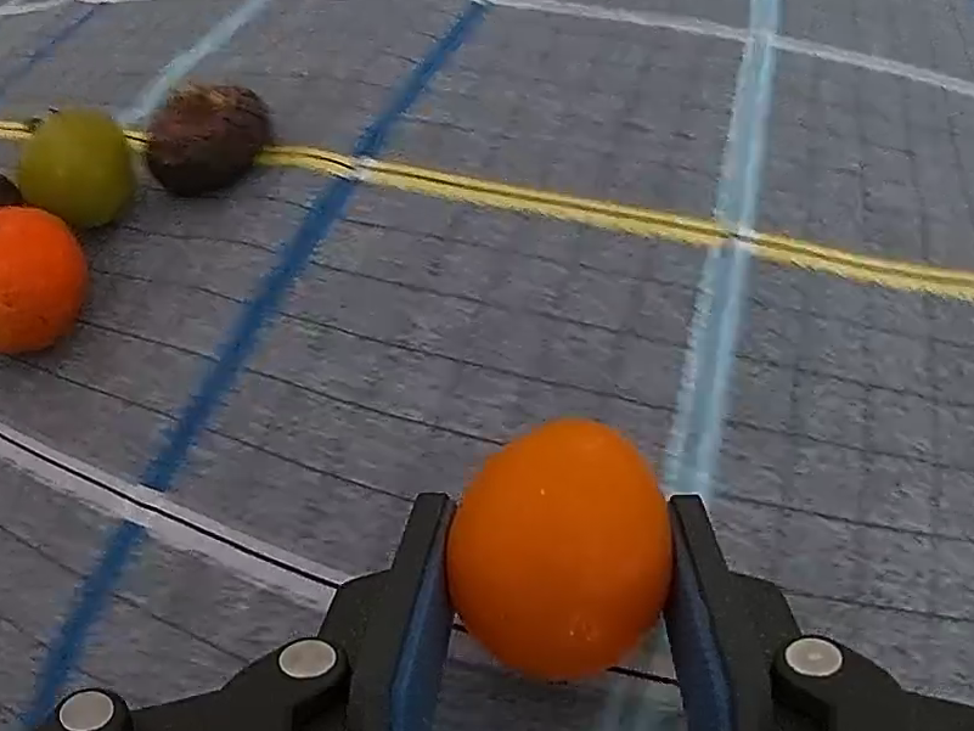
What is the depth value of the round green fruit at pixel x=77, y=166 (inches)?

Somewhere near 6.7 inches.

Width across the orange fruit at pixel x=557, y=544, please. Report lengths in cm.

3.5 centimeters wide.

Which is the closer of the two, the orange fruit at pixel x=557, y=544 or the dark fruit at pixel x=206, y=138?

Looks like the orange fruit.

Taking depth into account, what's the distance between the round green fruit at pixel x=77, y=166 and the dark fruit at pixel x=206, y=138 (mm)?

approx 38 millimeters

